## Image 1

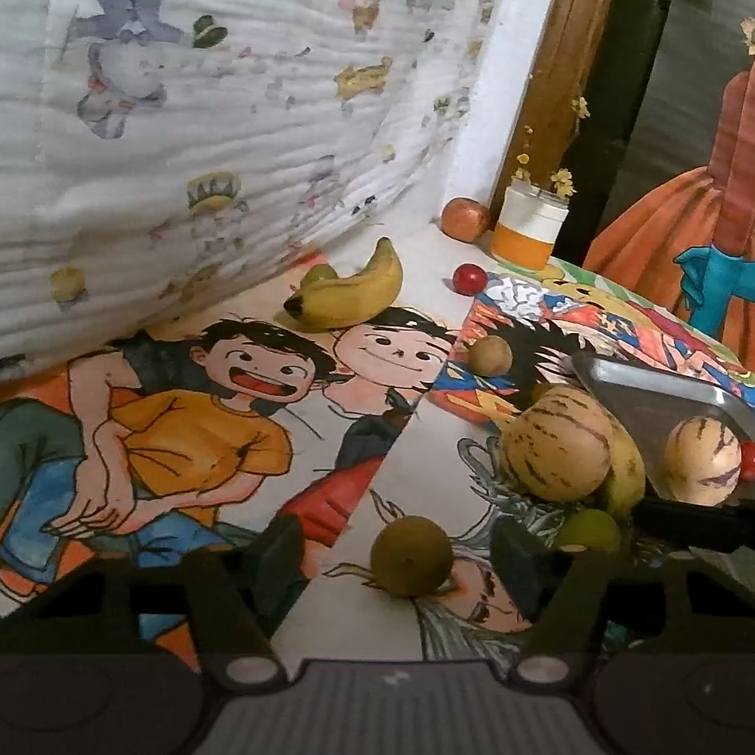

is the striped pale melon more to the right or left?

Right

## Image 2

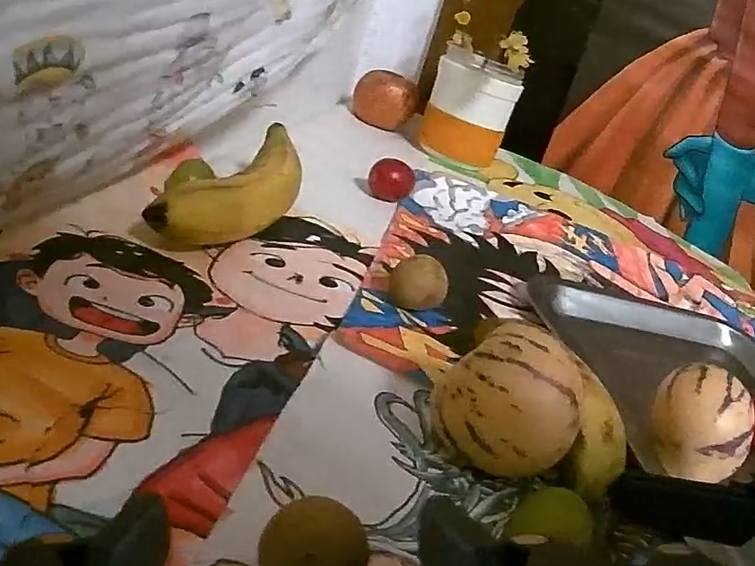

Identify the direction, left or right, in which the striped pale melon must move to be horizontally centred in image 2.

Left

